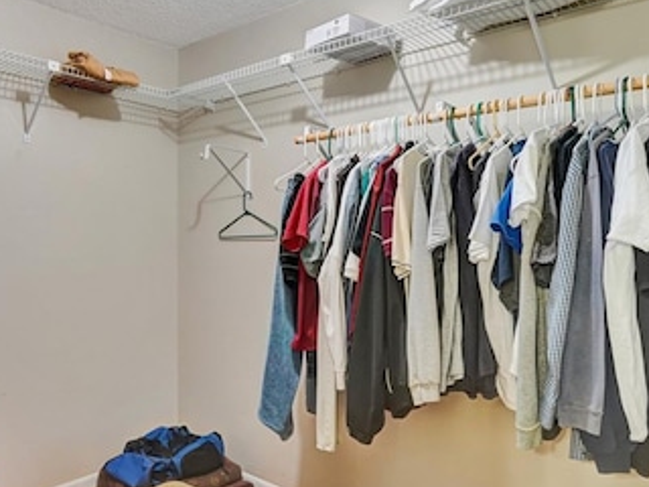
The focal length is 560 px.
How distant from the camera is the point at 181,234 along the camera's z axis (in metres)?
3.13

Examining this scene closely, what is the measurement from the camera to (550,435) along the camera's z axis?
157cm

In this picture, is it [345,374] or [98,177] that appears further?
[98,177]

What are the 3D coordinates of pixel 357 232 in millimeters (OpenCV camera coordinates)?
(101, -36, 1869)

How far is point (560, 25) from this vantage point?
198 centimetres

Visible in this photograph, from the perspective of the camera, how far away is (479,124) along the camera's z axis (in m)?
1.87

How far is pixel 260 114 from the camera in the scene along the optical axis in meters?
2.80

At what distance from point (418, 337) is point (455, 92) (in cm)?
101

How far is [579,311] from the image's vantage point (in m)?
1.50

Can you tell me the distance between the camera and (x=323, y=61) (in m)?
2.51

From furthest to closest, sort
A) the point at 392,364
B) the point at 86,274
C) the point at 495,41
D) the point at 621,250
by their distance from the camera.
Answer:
the point at 86,274, the point at 495,41, the point at 392,364, the point at 621,250

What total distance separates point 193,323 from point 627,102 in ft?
7.44

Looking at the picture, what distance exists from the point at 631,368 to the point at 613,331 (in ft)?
0.30

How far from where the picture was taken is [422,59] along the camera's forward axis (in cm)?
229

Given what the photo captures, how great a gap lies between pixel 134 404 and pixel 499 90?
233 cm

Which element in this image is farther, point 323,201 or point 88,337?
point 88,337

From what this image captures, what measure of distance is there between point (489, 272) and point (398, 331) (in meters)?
0.33

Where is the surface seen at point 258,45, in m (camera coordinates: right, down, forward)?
(-0.34, -0.99, 2.80)

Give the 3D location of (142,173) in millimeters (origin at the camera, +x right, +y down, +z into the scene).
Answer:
(-1004, -382, 2975)

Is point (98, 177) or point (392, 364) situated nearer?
point (392, 364)

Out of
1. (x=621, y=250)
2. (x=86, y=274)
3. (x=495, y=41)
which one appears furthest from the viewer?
(x=86, y=274)

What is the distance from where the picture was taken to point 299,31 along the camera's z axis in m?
2.64

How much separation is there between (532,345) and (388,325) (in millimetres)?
416
